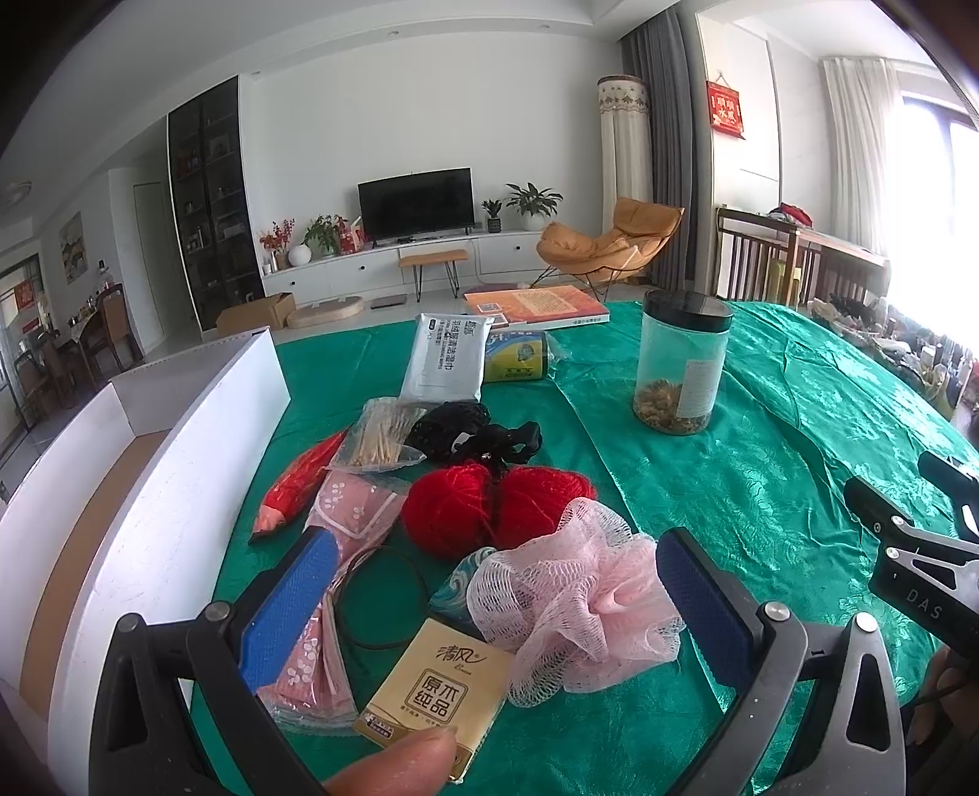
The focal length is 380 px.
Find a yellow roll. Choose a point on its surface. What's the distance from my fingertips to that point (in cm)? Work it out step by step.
Where the fingertips would meet: at (494, 519), depth ≈ 13.1 cm
Yellow roll: at (517, 359), depth ≈ 39.5 cm
Ahead = object depth − fingertip depth = 39.5 − 13.1 = 26.4 cm
Right of the fingertips ≈ 2.4 cm
Down from the fingertips ≈ -10.0 cm
Distance = √(ahead² + right² + down²) = √(26.4² + 2.4² + (-10.0)²) = 28.3 cm
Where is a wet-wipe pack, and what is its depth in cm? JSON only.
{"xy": [447, 356], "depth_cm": 36.7}
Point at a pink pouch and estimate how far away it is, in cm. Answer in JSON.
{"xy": [343, 521], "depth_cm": 23.0}
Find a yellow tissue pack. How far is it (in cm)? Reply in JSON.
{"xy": [435, 692], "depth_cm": 13.7}
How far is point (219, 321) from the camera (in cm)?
226.4
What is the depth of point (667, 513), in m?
0.25
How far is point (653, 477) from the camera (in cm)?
28.2
